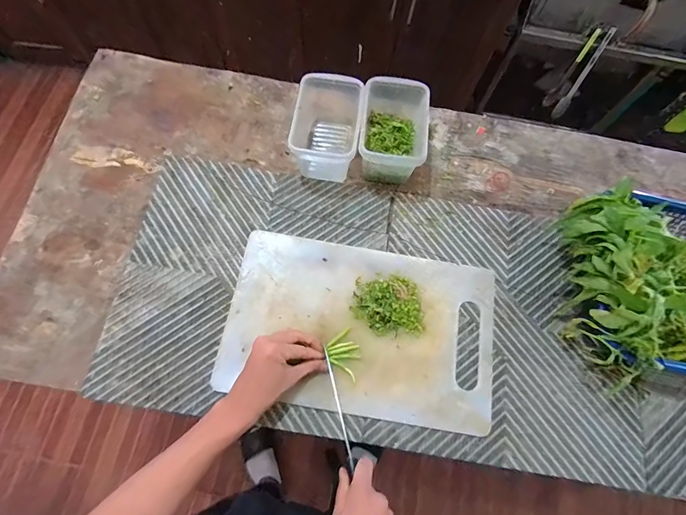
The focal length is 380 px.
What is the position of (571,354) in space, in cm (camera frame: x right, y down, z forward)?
(34.7, 14.7, 57.6)

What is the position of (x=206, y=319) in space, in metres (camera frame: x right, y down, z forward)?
(-0.205, 0.093, 0.570)

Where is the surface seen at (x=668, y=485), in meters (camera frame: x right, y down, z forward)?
(0.452, 0.316, 0.526)

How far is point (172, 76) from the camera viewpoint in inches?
28.18

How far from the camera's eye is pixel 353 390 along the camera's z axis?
0.540 meters

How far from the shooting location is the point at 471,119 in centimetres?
72.0

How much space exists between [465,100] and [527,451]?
4.188ft

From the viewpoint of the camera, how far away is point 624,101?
136.7 centimetres

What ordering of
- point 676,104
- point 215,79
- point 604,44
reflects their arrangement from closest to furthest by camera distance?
point 215,79 < point 604,44 < point 676,104

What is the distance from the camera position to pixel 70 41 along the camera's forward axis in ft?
5.195

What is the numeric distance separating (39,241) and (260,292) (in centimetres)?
37.3

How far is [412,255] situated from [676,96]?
1.273m

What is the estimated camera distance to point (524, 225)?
2.108ft

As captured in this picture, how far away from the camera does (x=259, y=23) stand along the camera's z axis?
1.346 meters

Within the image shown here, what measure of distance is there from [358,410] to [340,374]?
0.055 meters

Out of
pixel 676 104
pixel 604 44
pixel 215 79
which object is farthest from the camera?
pixel 676 104

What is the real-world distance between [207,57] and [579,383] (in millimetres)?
1584

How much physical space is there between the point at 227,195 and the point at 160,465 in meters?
0.404

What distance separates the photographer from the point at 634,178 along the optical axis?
68.3cm

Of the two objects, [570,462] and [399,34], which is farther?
[399,34]

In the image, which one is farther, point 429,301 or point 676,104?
point 676,104

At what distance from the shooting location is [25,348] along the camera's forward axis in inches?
21.62

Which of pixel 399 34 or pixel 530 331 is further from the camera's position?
pixel 399 34
